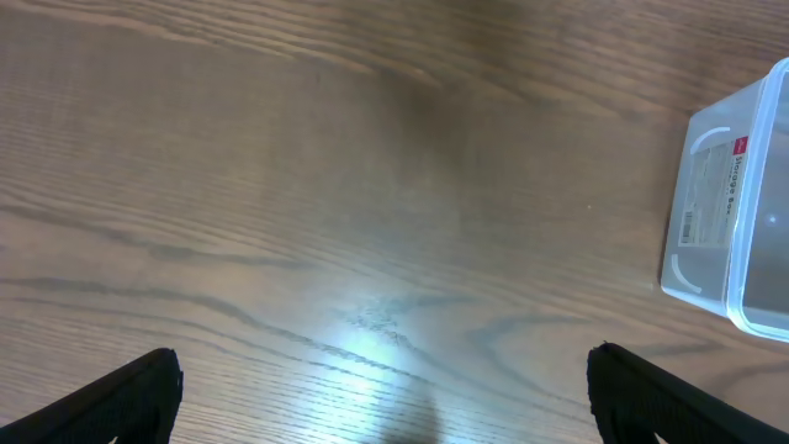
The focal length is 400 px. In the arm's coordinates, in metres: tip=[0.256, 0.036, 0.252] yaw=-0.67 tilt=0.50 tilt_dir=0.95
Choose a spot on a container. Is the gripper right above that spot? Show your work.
Container: pixel (727, 239)
Where the gripper would land: (402, 273)
Offset right in the image ≈ 0.209 m
Offset up in the image ≈ 0.031 m
Image right, in the arm's axes = (cos(yaw), sin(yaw)) = (cos(-0.67), sin(-0.67)) = (0.784, -0.621)
Image up, in the arm's axes = (-sin(yaw), cos(yaw)) = (0.621, 0.784)
Move = offset right × image right + offset up × image up = 0.209 × (0.784, -0.621) + 0.031 × (0.621, 0.784) = (0.183, -0.105) m
Goal = tip + move = (0.256, 0.036) + (0.183, -0.105) = (0.439, -0.069) m
Distance to move = √(0.183² + (-0.105)²) = 0.211 m
Lined up (within 0.02 m)? 0.211 ≥ 0.02, so no
